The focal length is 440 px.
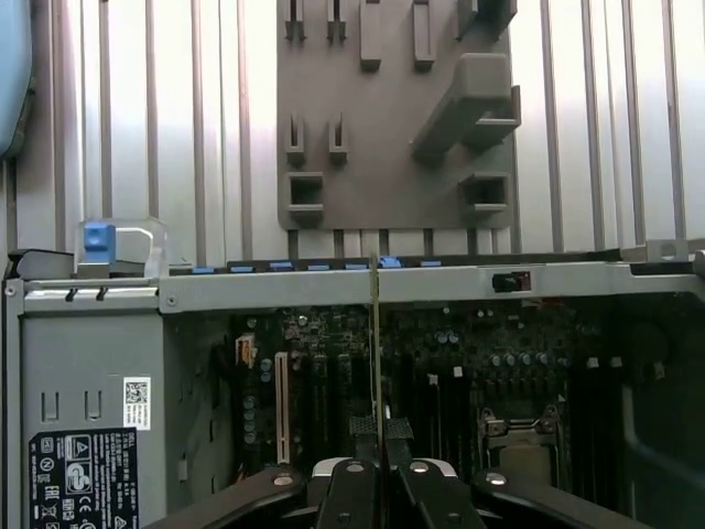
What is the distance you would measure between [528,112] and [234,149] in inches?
10.53

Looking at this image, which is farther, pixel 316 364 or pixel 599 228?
pixel 599 228

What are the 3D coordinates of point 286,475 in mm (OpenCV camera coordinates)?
(-16, 51, 109)

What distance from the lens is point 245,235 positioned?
1.242 feet

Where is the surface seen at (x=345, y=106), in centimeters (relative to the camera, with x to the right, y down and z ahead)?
(-0.5, -14.4, 38.0)

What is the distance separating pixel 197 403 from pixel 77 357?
0.262 ft

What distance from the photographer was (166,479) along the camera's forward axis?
21.2cm

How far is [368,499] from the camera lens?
97mm

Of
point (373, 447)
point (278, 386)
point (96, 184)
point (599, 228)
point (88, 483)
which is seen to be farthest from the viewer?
point (599, 228)

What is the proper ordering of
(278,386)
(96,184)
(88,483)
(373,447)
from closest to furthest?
(373,447) < (88,483) < (278,386) < (96,184)

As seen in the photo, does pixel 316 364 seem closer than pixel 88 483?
No

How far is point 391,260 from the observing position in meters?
0.252

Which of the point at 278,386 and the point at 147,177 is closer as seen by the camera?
the point at 278,386

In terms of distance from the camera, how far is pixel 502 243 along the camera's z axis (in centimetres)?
39.3

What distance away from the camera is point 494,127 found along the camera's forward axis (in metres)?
0.354

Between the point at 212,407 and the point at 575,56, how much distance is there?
0.435 metres

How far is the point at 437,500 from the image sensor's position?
96 mm

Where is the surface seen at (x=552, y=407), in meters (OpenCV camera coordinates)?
(0.171, 0.116, 0.368)

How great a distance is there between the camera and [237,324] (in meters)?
0.354

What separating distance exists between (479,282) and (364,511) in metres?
0.146

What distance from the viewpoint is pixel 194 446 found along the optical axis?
0.256m

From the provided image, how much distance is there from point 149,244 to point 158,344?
0.062 metres

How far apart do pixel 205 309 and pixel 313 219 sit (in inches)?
6.89
